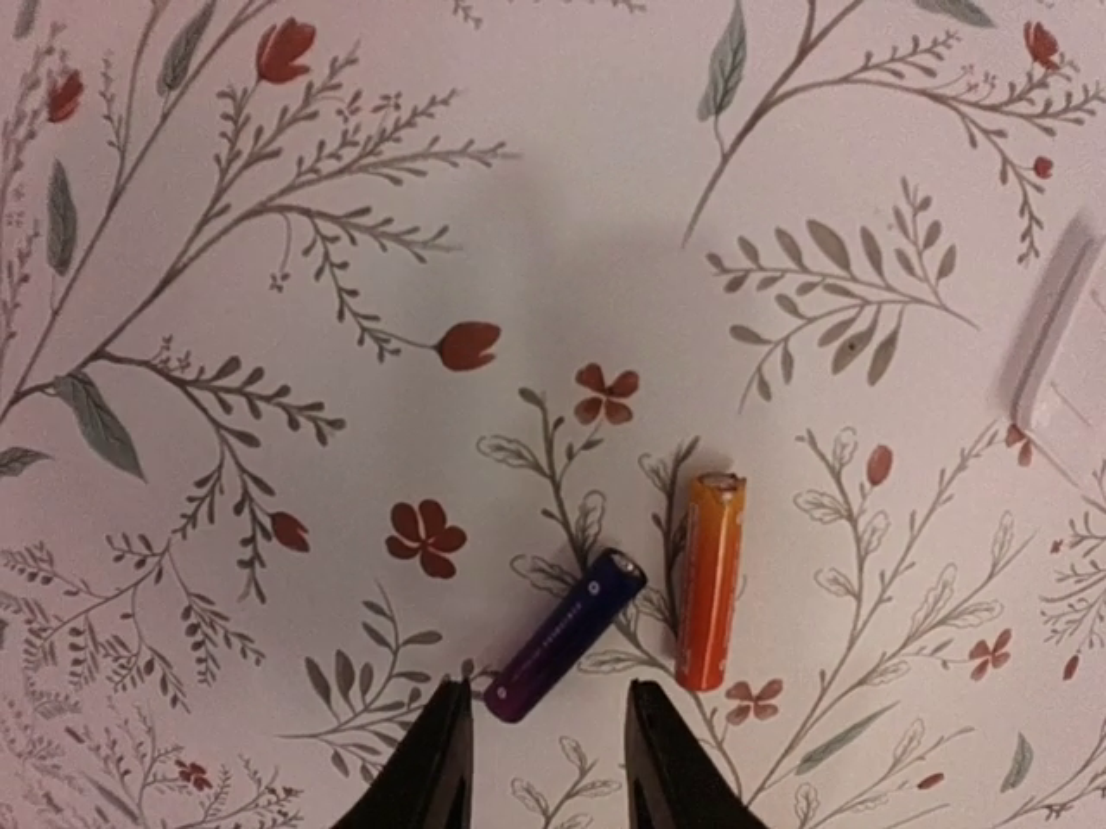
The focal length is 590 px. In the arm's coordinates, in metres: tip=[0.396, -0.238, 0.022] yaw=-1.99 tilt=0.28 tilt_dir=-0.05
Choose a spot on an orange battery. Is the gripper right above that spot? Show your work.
Orange battery: pixel (709, 579)
Spot straight below the gripper: (557, 664)
Gap right in the image ≈ 0.027 m
Gap up in the image ≈ 0.021 m
Image right, in the arm's axes = (cos(yaw), sin(yaw)) = (cos(-1.99), sin(-1.99)) = (-0.407, -0.913)
Image up, in the arm's axes = (-sin(yaw), cos(yaw)) = (0.913, -0.407)
Move = gap right × image right + gap up × image up = 0.027 × (-0.407, -0.913) + 0.021 × (0.913, -0.407) = (0.008, -0.033) m
Target = tip + move = (0.396, -0.238) + (0.008, -0.033) = (0.404, -0.271) m
Distance to move = √(0.008² + (-0.033)²) = 0.034 m
Lined up (within 0.02 m)? 0.034 ≥ 0.02, so no
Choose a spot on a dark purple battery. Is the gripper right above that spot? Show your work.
Dark purple battery: pixel (565, 636)
Spot straight below the gripper: (557, 664)
Gap right in the image ≈ 0.002 m
Gap up in the image ≈ 0.008 m
Image right, in the arm's axes = (cos(yaw), sin(yaw)) = (cos(-1.99), sin(-1.99)) = (-0.407, -0.913)
Image up, in the arm's axes = (-sin(yaw), cos(yaw)) = (0.913, -0.407)
Move = gap right × image right + gap up × image up = 0.002 × (-0.407, -0.913) + 0.008 × (0.913, -0.407) = (0.006, -0.005) m
Target = tip + move = (0.396, -0.238) + (0.006, -0.005) = (0.402, -0.243) m
Distance to move = √(0.006² + (-0.005)²) = 0.008 m
Lined up (within 0.02 m)? 0.008 < 0.02, so yes
